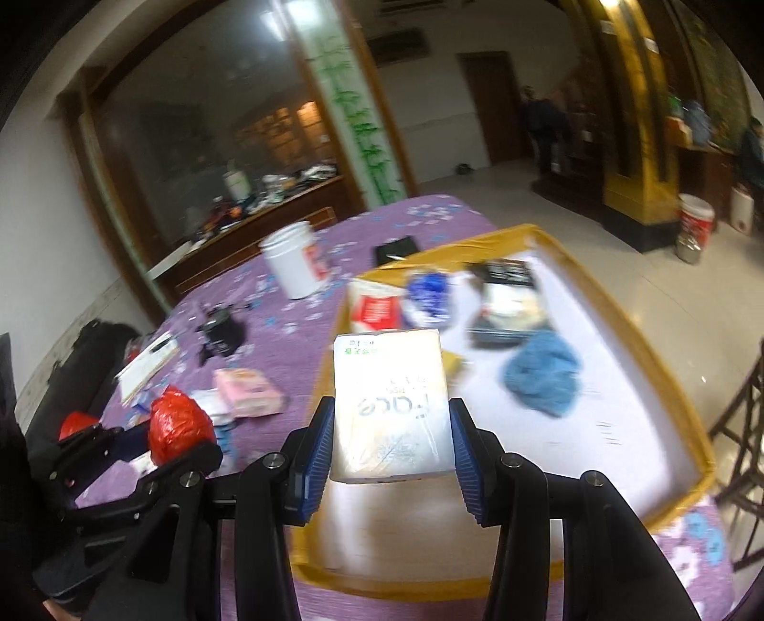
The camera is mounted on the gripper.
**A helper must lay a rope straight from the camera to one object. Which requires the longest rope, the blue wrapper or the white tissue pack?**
The blue wrapper

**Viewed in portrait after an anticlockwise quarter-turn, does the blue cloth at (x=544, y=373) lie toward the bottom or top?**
Top

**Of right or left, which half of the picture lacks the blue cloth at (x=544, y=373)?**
Left

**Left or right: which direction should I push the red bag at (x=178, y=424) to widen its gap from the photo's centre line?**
Left

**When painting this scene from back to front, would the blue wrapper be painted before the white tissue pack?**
Yes

